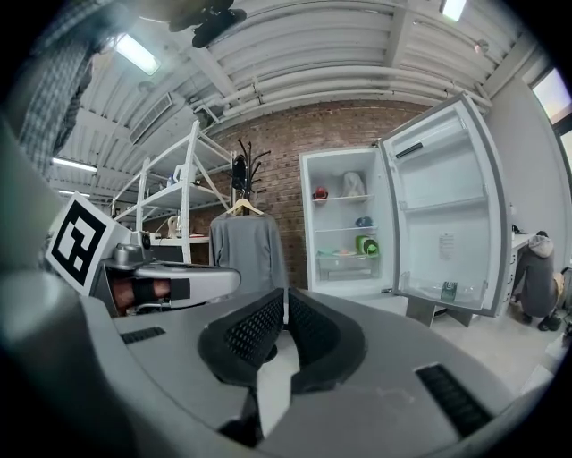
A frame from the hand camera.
Going by depth from the camera, is the surface at x=282, y=282 the nearer one relative to the coat stand at x=241, y=165? Reply YES or NO. YES
How far from the camera would you say the surface at x=230, y=189 is in mm? Number only. 1469
ok so the bare brick wall at x=269, y=143 and the surface at x=315, y=211, which one is further away from the camera in this shot bare brick wall at x=269, y=143
what depth is the surface at x=180, y=253 at
[mm] Number only. 834
Say the depth of the surface at x=306, y=109. [mm] Number only. 1278
Do you think the surface at x=174, y=137 or the surface at x=169, y=199 is closer to the camera? surface at x=169, y=199
Between the coat stand at x=241, y=165 and the surface at x=169, y=199, what's the distance in mm? Number only. 791
Judging from the image, how far is the bare brick wall at x=269, y=143 from the surface at x=315, y=211 in mm? Number only. 957
